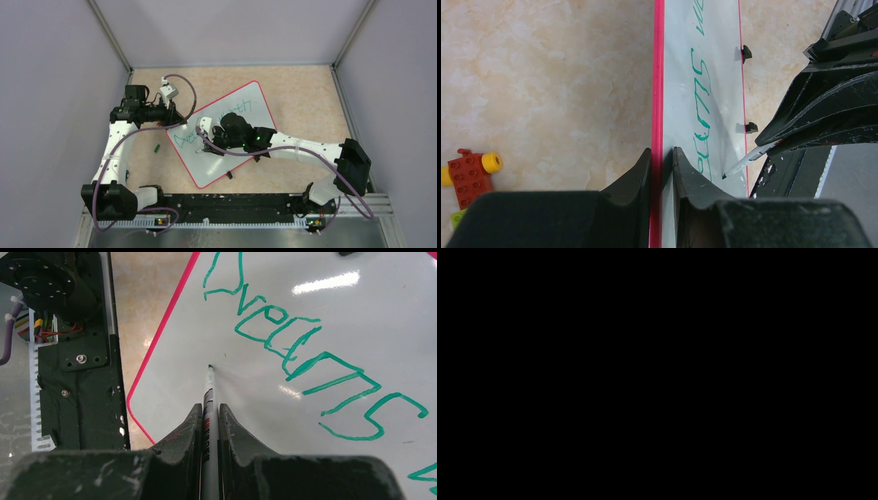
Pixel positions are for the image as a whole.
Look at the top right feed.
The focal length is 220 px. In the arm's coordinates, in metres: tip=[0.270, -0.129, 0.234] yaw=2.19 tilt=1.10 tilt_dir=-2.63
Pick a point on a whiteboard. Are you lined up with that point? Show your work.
Whiteboard: pixel (658, 77)
Spot straight below the gripper: (663, 153)
Offset right in the picture: about -0.007 m
Offset up in the picture: about 0.045 m
Picture right, in the arm's axes = (cos(yaw), sin(yaw)) = (cos(2.19), sin(2.19)) = (-0.580, 0.814)
Picture up, in the arm's axes = (-sin(yaw), cos(yaw)) = (-0.814, -0.580)
Move = offset right * picture right + offset up * picture up = -0.007 * (-0.580, 0.814) + 0.045 * (-0.814, -0.580) = (-0.033, -0.032) m
Target = tip + move = (0.270, -0.129) + (-0.033, -0.032) = (0.237, -0.161) m
Length of the move = sqrt((-0.033)^2 + (-0.032)^2) = 0.046 m
Lined up (within 0.02 m)? 0.046 >= 0.02, so no
